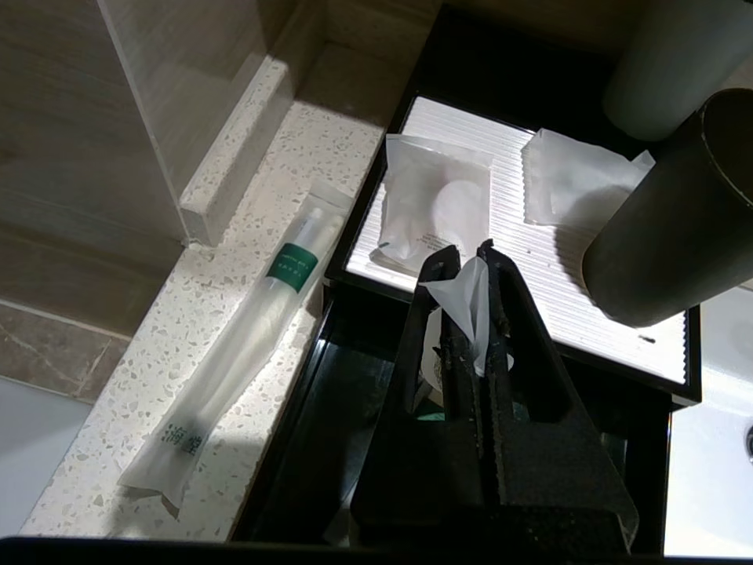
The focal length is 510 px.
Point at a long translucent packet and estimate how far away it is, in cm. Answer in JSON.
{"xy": [158, 472], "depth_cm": 25.2}
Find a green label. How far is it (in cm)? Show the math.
Location: (294, 264)
Opposite edges: (275, 256), (309, 275)
Size in the image = √((309 − 275)² + (275 − 256)²) = 39 px
True size ≈ 2.5 cm
Distance = focal length × true size ÷ size in the image = 510 × 2.5 ÷ 39 = 32.7 cm
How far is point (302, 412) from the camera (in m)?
0.286
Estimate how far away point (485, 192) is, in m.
0.311
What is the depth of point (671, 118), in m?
0.352
